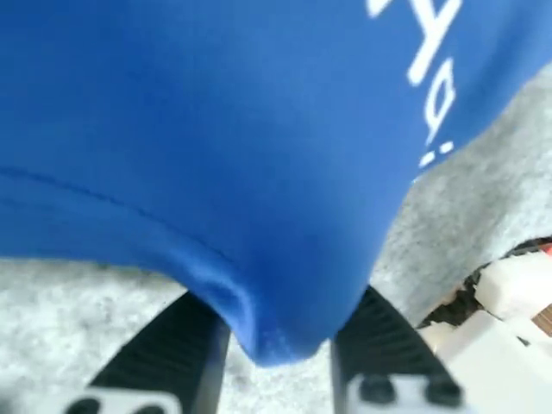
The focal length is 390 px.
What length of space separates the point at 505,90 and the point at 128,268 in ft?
0.380

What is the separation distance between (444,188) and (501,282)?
9.3cm

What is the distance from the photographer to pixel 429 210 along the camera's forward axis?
0.481 ft

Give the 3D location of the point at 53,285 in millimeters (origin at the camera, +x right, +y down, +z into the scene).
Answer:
(-53, 18, 94)

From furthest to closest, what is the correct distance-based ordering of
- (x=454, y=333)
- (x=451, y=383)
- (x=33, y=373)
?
(x=454, y=333) → (x=33, y=373) → (x=451, y=383)

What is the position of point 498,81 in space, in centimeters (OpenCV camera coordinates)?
(6.3, -3.6, 11.0)

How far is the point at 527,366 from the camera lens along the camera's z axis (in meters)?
0.163

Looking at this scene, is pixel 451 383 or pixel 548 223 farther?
pixel 548 223

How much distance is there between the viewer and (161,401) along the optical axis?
0.241 ft

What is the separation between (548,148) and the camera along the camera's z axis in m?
0.157

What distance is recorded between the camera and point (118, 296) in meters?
0.105

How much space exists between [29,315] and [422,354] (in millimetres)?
94

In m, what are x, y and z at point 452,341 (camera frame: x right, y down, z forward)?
(0.087, 0.065, 0.191)

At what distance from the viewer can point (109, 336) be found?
4.47 inches

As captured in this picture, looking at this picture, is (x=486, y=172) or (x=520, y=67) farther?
(x=486, y=172)

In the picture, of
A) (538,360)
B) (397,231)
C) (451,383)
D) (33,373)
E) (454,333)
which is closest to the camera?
(451,383)

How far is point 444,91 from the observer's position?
106 millimetres

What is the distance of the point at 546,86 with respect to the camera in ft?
0.428

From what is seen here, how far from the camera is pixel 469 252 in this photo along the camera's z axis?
184 mm

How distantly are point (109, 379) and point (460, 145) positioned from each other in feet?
0.388

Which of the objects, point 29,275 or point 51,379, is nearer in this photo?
point 29,275

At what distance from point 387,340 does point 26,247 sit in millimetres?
83

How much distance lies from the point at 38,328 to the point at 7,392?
2.8 cm
